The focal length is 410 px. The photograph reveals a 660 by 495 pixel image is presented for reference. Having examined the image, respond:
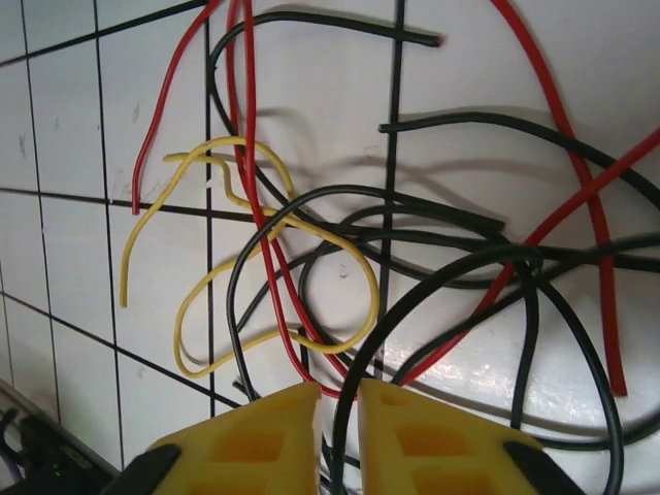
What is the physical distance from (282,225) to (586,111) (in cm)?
11.3

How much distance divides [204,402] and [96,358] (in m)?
0.12

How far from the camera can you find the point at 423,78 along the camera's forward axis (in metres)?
0.14

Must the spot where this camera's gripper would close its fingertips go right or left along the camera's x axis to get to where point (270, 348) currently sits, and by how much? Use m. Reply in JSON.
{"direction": "left", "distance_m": 0.030}

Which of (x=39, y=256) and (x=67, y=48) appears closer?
(x=67, y=48)

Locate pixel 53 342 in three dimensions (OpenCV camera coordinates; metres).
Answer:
(-0.232, 0.076, 0.339)

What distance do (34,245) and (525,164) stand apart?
0.37 meters

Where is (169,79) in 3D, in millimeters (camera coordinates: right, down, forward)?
(-83, -89, 210)

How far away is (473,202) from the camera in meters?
0.13

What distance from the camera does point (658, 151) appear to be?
105 millimetres

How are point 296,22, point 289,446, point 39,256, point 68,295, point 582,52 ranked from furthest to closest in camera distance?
point 39,256
point 68,295
point 296,22
point 582,52
point 289,446

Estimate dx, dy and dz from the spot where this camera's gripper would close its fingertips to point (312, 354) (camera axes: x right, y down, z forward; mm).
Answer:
(-9, 11, 86)

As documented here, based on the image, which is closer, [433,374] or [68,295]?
[433,374]

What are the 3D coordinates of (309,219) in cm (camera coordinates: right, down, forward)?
(-0.8, -1.3, 16.7)

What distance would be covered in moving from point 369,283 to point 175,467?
99mm

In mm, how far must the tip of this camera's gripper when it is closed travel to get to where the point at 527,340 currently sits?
69

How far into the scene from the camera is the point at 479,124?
12.9 centimetres

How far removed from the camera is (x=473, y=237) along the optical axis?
134 mm

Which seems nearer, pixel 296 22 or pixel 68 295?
pixel 296 22

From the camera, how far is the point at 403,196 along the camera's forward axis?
0.474 feet

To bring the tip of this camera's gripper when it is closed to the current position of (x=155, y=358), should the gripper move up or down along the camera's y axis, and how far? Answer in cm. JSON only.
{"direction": "down", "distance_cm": 3.2}

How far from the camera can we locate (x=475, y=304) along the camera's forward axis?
0.448 ft

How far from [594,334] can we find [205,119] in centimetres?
18.4

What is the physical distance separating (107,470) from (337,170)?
0.30m

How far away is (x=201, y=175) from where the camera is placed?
0.675 feet

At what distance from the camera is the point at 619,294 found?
0.373 feet

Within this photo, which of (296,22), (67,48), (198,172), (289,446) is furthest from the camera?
(67,48)
